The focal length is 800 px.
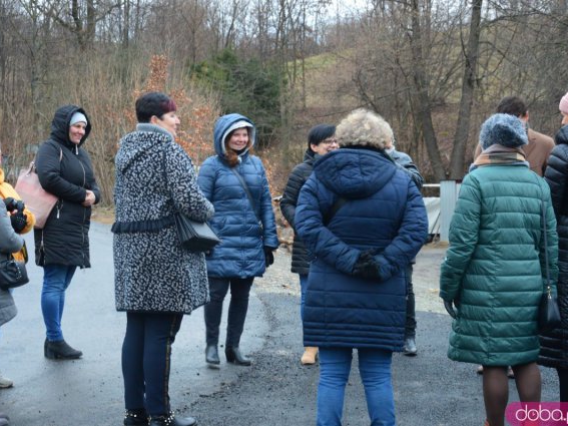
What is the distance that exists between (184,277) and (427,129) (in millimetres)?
26289

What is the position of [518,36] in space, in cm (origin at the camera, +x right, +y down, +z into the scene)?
(660, -497, 2267)

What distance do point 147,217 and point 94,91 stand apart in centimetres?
1908

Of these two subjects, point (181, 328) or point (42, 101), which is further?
point (42, 101)

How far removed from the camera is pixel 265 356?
6.93m

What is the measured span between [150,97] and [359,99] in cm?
2568

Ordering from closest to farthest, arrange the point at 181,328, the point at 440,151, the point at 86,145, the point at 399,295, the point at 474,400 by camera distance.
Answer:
1. the point at 399,295
2. the point at 474,400
3. the point at 181,328
4. the point at 86,145
5. the point at 440,151

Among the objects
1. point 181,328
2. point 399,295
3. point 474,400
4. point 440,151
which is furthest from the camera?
point 440,151

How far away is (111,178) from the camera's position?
72.4ft

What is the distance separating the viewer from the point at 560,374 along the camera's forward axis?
5.04 m

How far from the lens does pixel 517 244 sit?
4.53 m

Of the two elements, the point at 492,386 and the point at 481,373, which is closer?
the point at 492,386

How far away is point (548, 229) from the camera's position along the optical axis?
15.2ft

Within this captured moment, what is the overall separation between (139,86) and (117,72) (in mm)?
1519

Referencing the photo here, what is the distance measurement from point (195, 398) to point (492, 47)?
2423 centimetres

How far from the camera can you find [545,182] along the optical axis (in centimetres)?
469

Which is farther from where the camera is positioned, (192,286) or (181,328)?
(181,328)

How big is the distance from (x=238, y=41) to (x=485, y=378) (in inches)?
1558

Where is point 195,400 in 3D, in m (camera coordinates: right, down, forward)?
(-0.62, 1.32, 5.64)

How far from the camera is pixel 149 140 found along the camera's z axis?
4793 millimetres

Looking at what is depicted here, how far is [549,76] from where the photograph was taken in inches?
660

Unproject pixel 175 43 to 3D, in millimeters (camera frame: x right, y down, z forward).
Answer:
(-4240, -6634, 31312)

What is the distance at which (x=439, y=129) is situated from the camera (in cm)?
3248
